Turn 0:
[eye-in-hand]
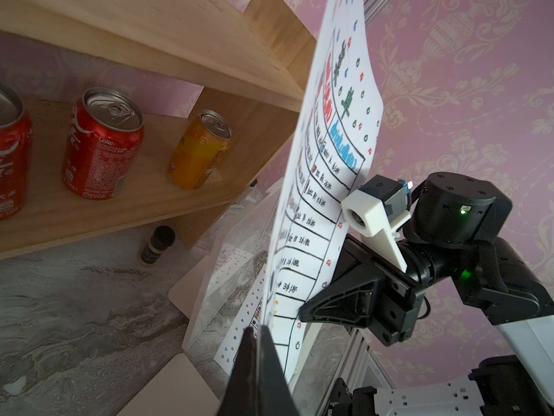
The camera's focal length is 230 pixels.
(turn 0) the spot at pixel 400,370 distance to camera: 0.83 m
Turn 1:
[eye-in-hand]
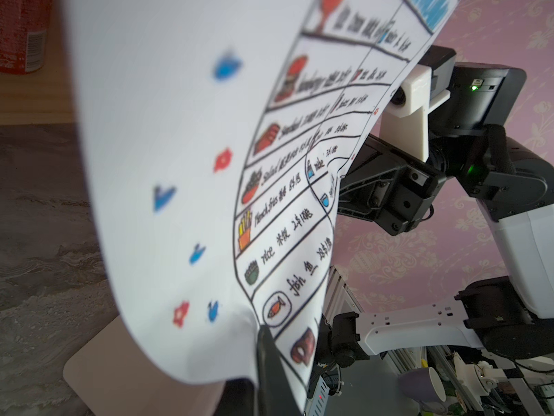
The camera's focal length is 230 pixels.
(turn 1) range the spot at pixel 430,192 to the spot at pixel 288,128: 0.21 m
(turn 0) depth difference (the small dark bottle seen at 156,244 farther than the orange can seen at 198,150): 0.11 m
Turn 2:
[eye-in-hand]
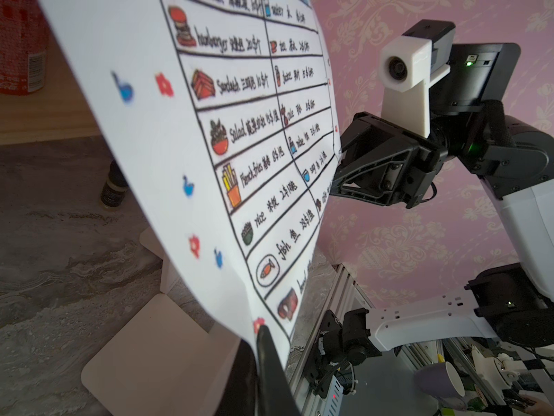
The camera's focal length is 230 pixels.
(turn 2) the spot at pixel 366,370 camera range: 0.67 m
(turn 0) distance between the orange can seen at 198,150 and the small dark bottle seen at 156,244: 0.21 m
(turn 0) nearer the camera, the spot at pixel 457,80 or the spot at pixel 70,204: the spot at pixel 70,204
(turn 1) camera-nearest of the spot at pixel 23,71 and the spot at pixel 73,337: the spot at pixel 23,71
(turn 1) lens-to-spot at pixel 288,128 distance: 0.07 m
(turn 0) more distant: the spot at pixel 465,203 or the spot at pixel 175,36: the spot at pixel 465,203
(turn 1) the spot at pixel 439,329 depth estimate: 0.43 m
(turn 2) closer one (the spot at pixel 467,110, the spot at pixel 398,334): the spot at pixel 467,110
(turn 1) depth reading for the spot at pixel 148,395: 0.32 m
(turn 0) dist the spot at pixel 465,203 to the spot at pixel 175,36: 0.29 m
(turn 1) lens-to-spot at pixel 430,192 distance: 0.23 m
